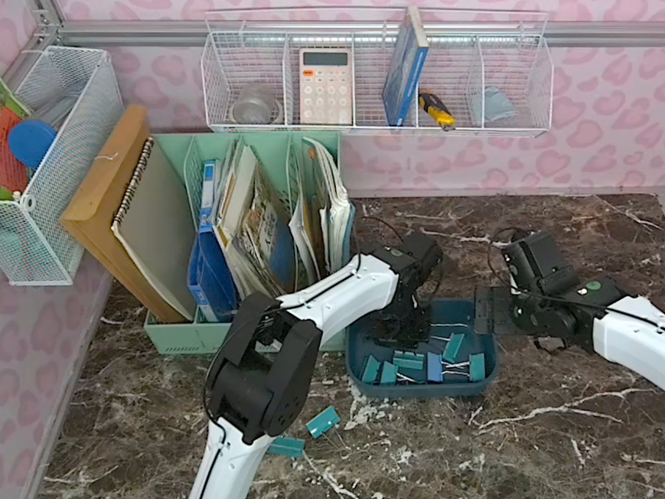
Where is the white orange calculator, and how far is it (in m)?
(326, 74), 0.955 m
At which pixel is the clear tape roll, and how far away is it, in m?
(247, 108), 0.978 m
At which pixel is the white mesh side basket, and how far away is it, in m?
(38, 229), 0.732 m
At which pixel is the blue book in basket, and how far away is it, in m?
(410, 51), 0.869 m
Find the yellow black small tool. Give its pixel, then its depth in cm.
(441, 115), 94.3 cm
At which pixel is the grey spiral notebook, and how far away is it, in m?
(154, 220), 0.839 m
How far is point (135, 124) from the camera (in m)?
0.86
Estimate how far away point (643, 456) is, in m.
0.88
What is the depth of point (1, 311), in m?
0.85
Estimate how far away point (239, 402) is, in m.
0.59
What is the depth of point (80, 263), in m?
0.84
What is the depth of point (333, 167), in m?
0.91
